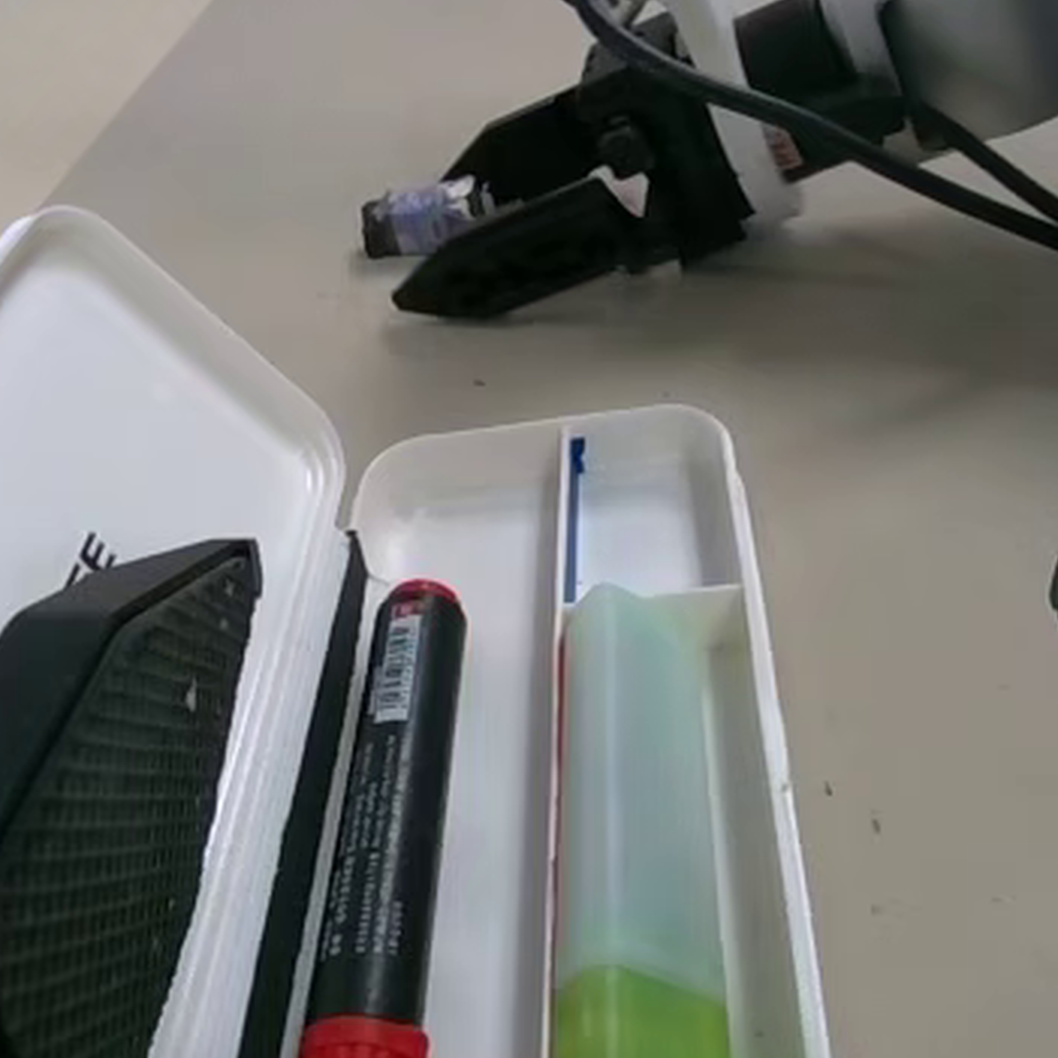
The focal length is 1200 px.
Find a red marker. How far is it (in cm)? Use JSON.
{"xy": [363, 1047], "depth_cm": 17.7}
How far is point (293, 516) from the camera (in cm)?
25.8
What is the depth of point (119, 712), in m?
0.074
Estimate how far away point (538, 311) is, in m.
0.345
